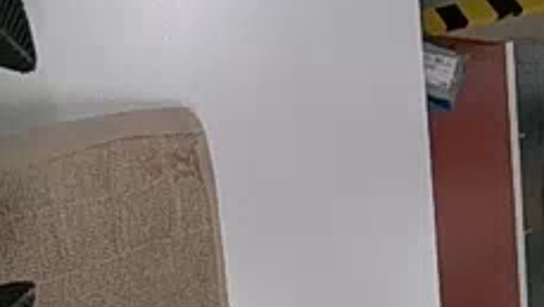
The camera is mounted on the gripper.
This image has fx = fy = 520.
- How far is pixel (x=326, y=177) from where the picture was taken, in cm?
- It's 36.8 centimetres away.
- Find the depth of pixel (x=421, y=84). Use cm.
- The depth is 46.6 centimetres.
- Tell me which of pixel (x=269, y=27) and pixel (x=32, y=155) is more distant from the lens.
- It's pixel (x=269, y=27).
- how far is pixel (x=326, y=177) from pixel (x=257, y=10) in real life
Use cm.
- I'd say 12.3 centimetres.
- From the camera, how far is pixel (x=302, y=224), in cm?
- That's 34.8 centimetres.
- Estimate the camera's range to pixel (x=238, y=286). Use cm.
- The camera is 30.3 centimetres from pixel (x=238, y=286).
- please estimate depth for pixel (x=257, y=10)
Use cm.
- Depth: 32.4 centimetres.
